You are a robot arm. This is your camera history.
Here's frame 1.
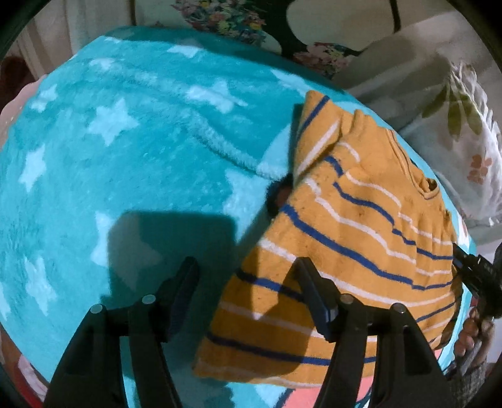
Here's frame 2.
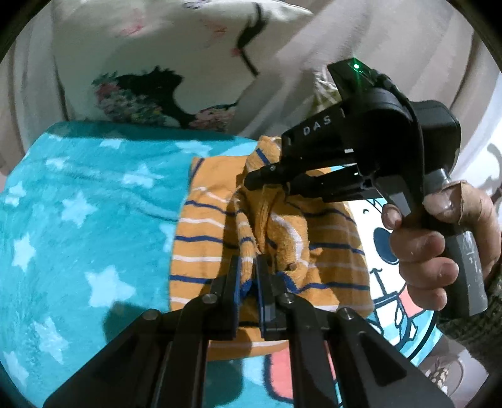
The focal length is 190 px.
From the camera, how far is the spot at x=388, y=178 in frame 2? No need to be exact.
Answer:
Maybe 97 millimetres.
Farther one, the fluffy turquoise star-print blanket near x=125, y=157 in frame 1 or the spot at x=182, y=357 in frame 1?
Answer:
Probably the fluffy turquoise star-print blanket near x=125, y=157 in frame 1.
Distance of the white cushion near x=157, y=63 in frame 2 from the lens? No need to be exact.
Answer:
164 millimetres or so.
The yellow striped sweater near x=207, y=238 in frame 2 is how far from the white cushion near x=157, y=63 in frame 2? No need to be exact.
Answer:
Roughly 220 millimetres in a straight line.
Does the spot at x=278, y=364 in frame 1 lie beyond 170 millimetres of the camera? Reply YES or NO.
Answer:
NO.
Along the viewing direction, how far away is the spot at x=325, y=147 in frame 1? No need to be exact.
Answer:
About 139 millimetres.
